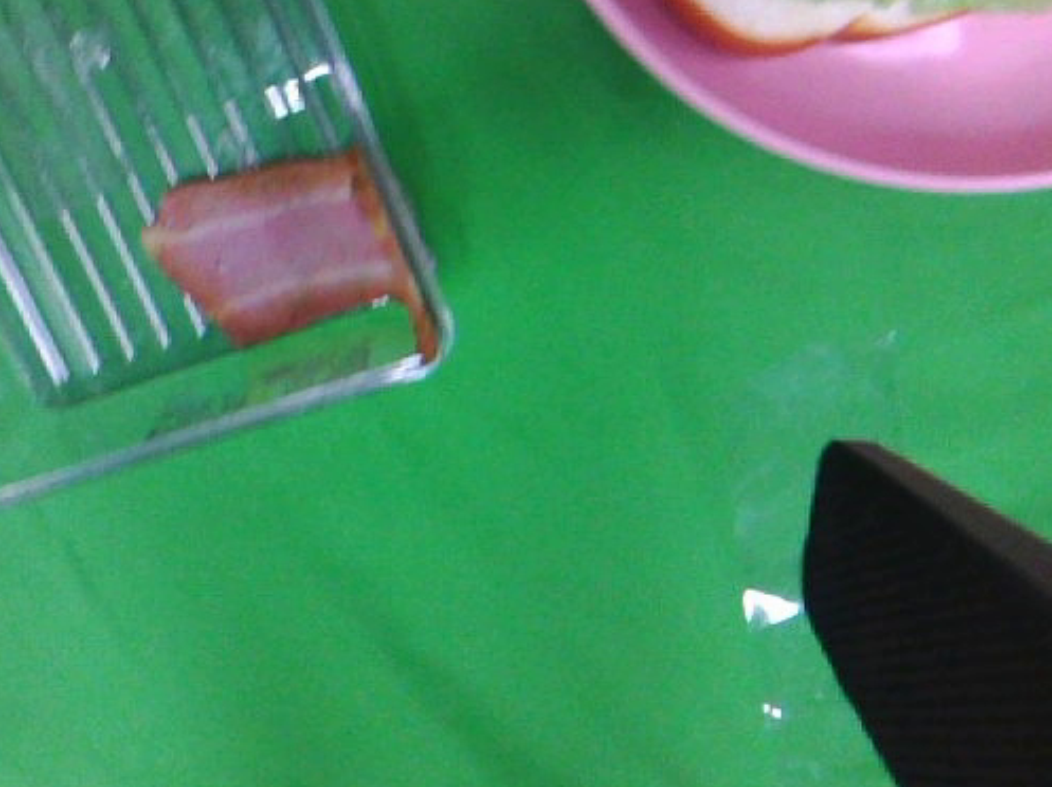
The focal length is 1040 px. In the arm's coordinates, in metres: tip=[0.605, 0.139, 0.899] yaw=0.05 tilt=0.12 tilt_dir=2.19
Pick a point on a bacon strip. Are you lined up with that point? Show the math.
Bacon strip: pixel (280, 246)
Where the gripper would land: (415, 208)
Error right in the image ≈ -0.036 m
Error up in the image ≈ -0.011 m
Image right, in the arm's axes = (cos(yaw), sin(yaw)) = (cos(0.05), sin(0.05)) = (0.999, 0.050)
Image up, in the arm's axes = (-sin(yaw), cos(yaw)) = (-0.050, 0.999)
Move = error right * image right + error up * image up = -0.036 * (0.999, 0.050) + (-0.011) * (-0.050, 0.999) = (-0.035, -0.013) m
Goal = tip + move = (0.605, 0.139) + (-0.035, -0.013) = (0.570, 0.126) m
Length of the move = sqrt((-0.035)^2 + (-0.013)^2) = 0.037 m
Lined up (within 0.02 m)? 0.037 >= 0.02, so no
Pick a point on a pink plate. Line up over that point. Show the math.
Pink plate: pixel (953, 104)
Where the gripper would land: (415, 208)
Error right in the image ≈ 0.129 m
Error up in the image ≈ 0.033 m
Image right, in the arm's axes = (cos(yaw), sin(yaw)) = (cos(0.05), sin(0.05)) = (0.999, 0.050)
Image up, in the arm's axes = (-sin(yaw), cos(yaw)) = (-0.050, 0.999)
Move = error right * image right + error up * image up = 0.129 * (0.999, 0.050) + 0.033 * (-0.050, 0.999) = (0.127, 0.039) m
Goal = tip + move = (0.605, 0.139) + (0.127, 0.039) = (0.732, 0.178) m
Length of the move = sqrt(0.127^2 + 0.039^2) = 0.133 m
Lined up to begin with (within 0.02 m)? 0.133 >= 0.02, so no
